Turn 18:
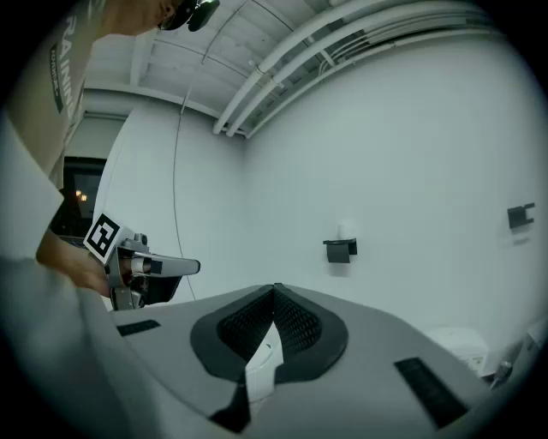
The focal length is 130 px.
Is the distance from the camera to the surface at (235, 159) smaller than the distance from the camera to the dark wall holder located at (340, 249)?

No

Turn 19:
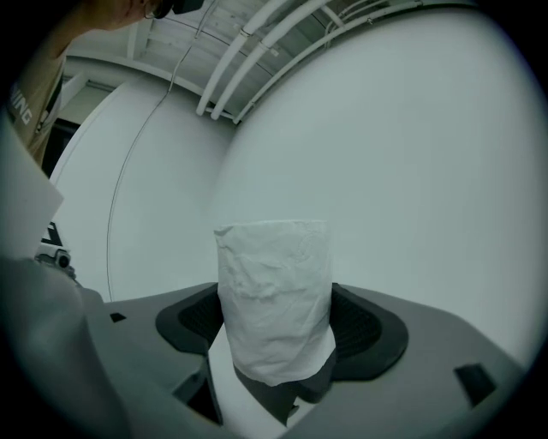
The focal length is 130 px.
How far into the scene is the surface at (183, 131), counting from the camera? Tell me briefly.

The camera is separated from the surface at (183, 131) by 1.0 m.

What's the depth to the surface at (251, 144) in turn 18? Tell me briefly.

Looking through the camera, the surface at (251, 144) in turn 18 is about 1.6 m away.

